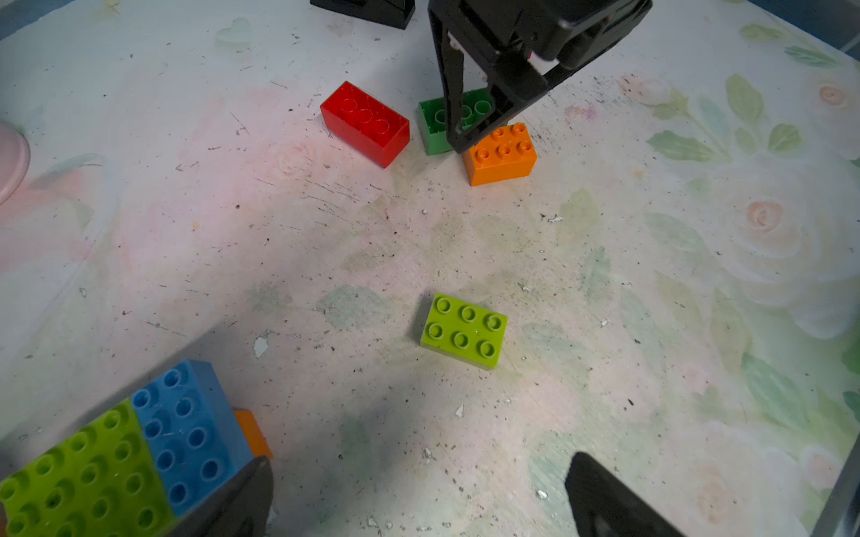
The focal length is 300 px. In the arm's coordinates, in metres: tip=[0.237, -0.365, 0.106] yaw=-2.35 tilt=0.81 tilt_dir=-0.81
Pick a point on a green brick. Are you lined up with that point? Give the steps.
Green brick: at (431, 132)
Where the gripper would land if lowered straight down: (416, 431)
Gap right in the picture: about 0.011 m
Gap up in the picture: about 0.192 m
Picture right, in the arm's axes = (cos(yaw), sin(yaw)) = (cos(-2.35), sin(-2.35)) = (-0.703, -0.711)
Picture up, in the arm's axes = (-sin(yaw), cos(yaw)) = (0.711, -0.703)
Move = gap right * picture right + gap up * picture up = 0.011 * (-0.703, -0.711) + 0.192 * (0.711, -0.703) = (0.129, -0.143) m
New position = tip + move = (0.237, -0.365) + (0.129, -0.143) = (0.366, -0.508) m
Length of the move = sqrt(0.129^2 + (-0.143)^2) = 0.193 m
Lined up (within 0.02 m)? 0.193 >= 0.02, so no
